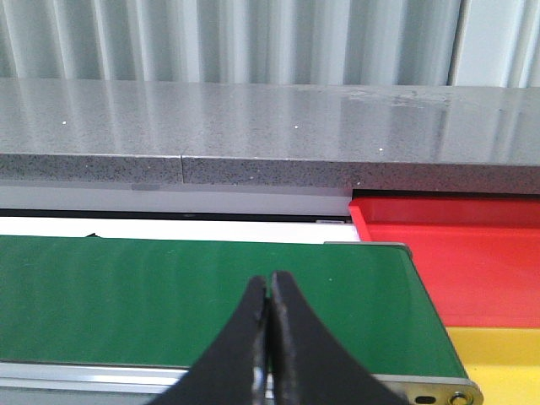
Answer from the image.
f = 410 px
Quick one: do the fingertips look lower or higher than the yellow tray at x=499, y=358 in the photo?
higher

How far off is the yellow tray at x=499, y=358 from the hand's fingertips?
302 mm

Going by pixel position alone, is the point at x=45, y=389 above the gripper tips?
no

